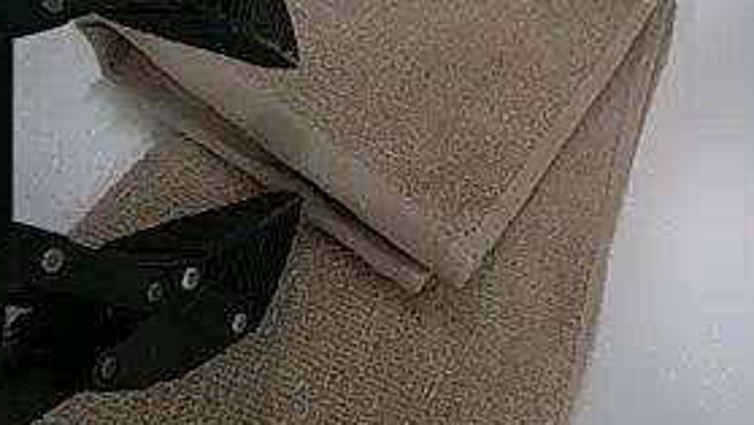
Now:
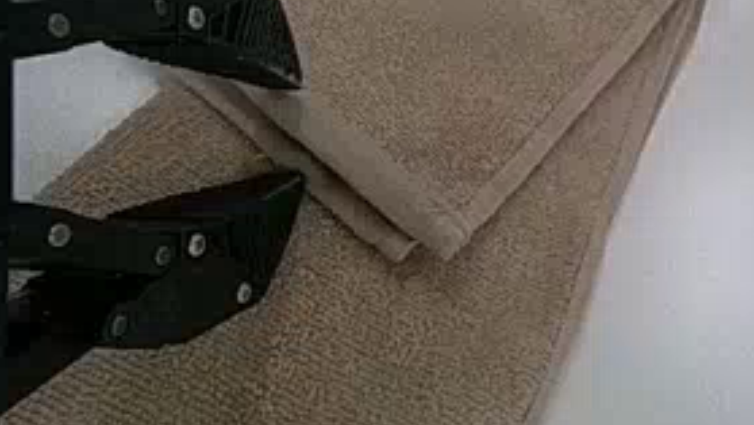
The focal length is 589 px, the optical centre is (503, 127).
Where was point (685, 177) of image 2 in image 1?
[669, 178]
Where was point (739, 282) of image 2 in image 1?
[726, 274]
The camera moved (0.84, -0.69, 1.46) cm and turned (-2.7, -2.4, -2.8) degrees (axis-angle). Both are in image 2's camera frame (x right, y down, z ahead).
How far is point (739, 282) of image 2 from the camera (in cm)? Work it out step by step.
In image 1: (726, 274)
Lens distortion: small
With the camera's turn undone = (726, 274) rotated by (2.7, 2.4, 2.8) degrees = (745, 258)
Disparity in y = 258 - 282 = -24 px
Pixels from centre = 258 - 127 = 131 px
Depth = (focal length * move down - pixels from centre * move ahead) / disparity = (589 * (-0.69) - 131 * 1.46) / (-24) = (-406.41 - 191.26) / (-24) = -597.67 / (-24) = 24.9 cm
